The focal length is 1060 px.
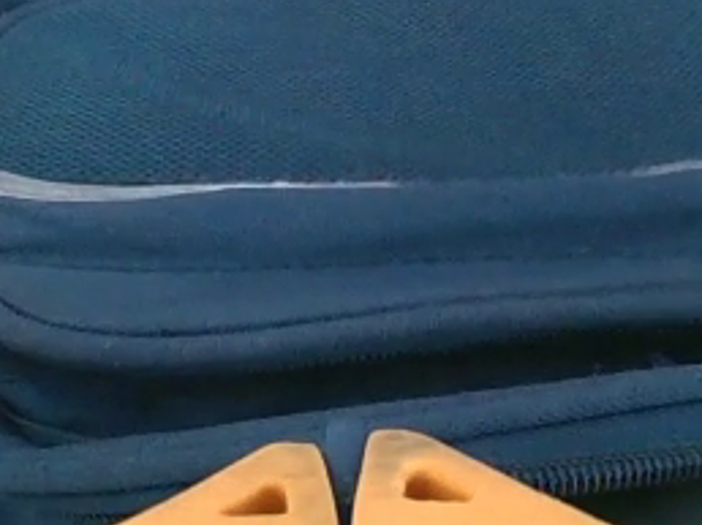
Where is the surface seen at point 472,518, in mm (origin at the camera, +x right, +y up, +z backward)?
(9, -18, -79)

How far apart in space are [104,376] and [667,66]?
125mm

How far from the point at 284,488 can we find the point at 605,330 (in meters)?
0.095

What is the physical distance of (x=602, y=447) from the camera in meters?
0.146

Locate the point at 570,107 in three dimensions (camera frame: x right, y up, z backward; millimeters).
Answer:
(42, 30, -204)

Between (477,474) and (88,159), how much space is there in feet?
0.389

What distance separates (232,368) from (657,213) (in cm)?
7.5

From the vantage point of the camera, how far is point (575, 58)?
21.2 cm

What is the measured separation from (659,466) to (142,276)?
0.081 m

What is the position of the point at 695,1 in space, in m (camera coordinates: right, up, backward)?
(0.073, 0.056, -0.222)

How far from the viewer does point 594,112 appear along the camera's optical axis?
0.668 feet

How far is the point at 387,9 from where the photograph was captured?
221 mm

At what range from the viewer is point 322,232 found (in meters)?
0.173

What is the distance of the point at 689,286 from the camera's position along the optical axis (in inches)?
6.71

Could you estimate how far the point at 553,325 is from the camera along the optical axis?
0.165m

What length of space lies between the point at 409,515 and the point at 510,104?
5.35 inches

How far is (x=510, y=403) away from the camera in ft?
0.485

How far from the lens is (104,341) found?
0.518 ft
